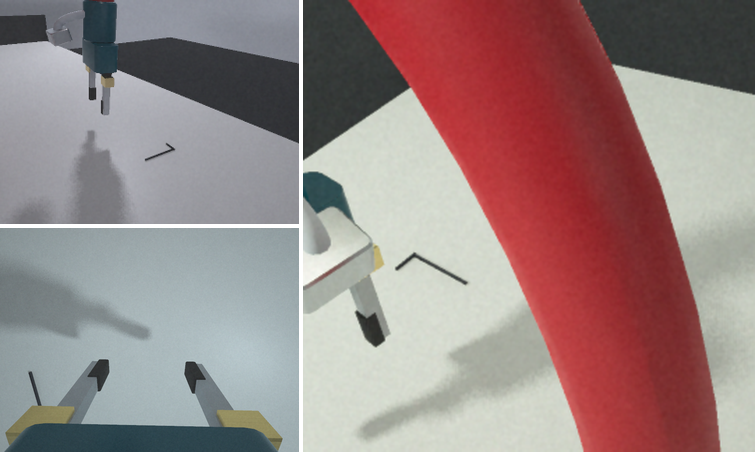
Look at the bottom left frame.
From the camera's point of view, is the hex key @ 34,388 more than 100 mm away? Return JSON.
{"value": true}

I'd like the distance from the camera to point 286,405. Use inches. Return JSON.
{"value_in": 9.1}

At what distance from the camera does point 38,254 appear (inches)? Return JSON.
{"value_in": 6.9}

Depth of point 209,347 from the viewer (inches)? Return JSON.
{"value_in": 8.1}

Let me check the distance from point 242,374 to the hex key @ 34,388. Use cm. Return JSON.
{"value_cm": 28.5}

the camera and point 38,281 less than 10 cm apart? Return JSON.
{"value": false}

